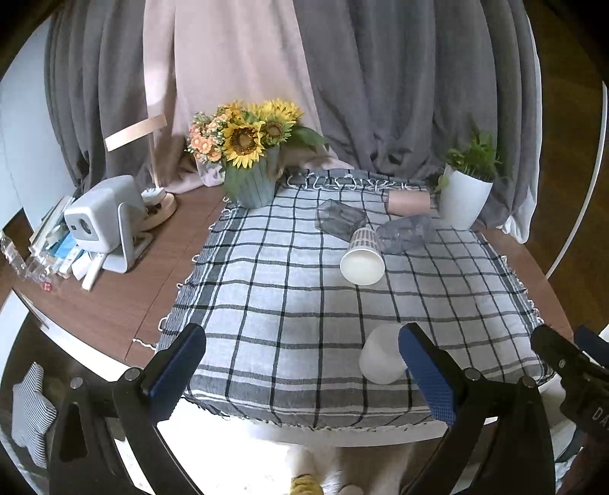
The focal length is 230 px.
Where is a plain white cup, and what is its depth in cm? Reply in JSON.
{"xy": [381, 363], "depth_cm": 23.9}
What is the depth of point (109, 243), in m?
0.37
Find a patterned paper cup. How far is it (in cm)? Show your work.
Position in the image: (362, 265)
Opposite edges: (340, 264), (380, 252)
Size in pixels = √((380 − 340)² + (264 − 252)²) = 42 px
True size ≈ 6.8 cm
Distance from the camera = focal length × true size / size in pixels = 230 × 6.8 / 42 = 37.2 cm
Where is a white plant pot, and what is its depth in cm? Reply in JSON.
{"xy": [464, 196], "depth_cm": 46.2}
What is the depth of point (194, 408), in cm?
26.2
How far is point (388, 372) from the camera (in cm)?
24.3
